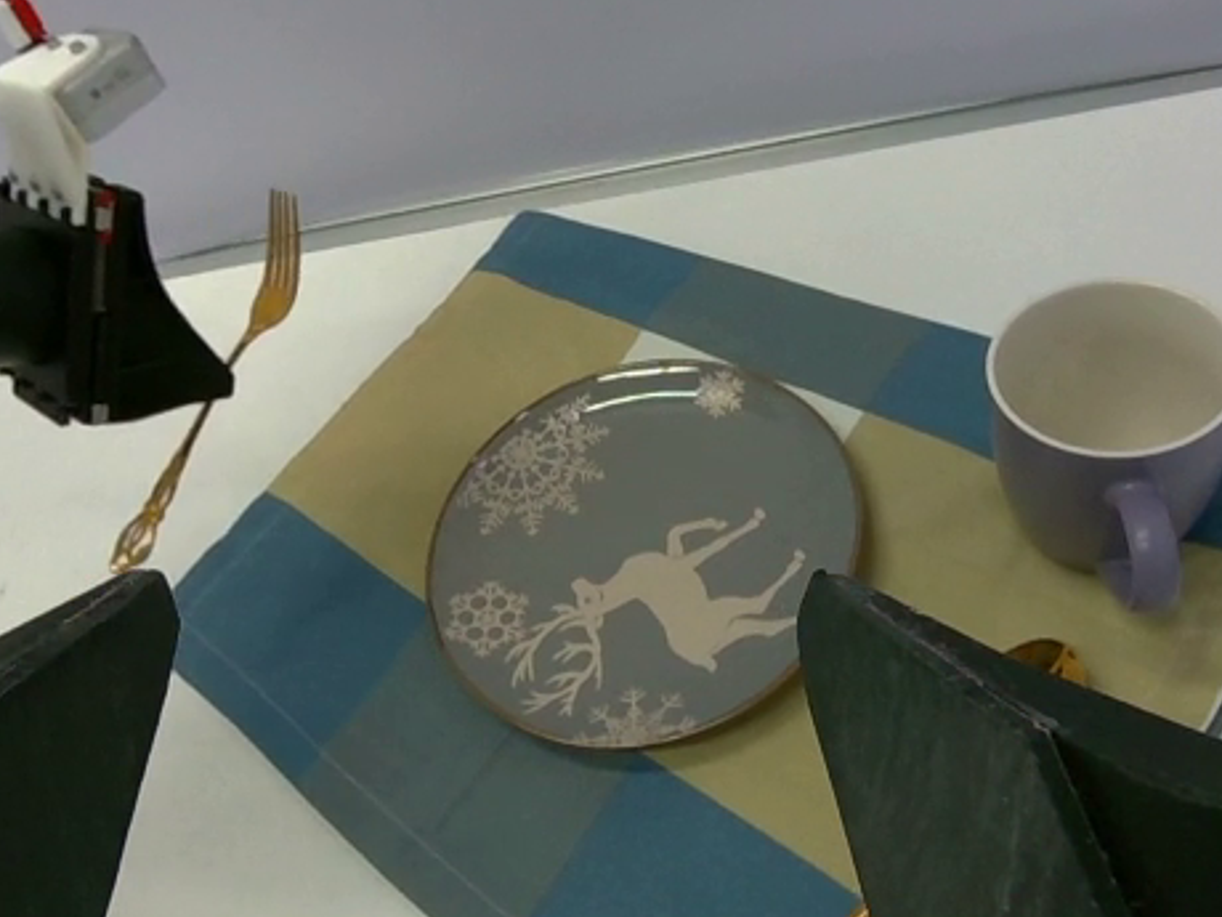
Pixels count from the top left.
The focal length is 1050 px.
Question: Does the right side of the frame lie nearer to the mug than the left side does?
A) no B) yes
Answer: B

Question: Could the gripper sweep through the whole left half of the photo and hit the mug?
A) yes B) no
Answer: B

